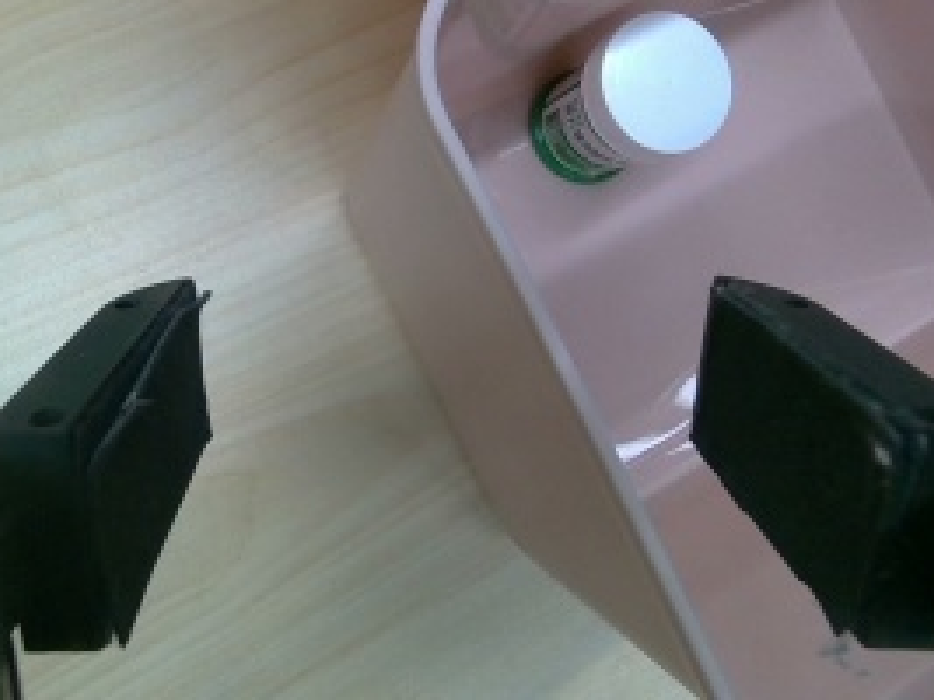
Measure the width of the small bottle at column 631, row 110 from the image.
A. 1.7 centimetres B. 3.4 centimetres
B

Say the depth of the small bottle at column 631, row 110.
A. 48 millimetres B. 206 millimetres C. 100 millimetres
B

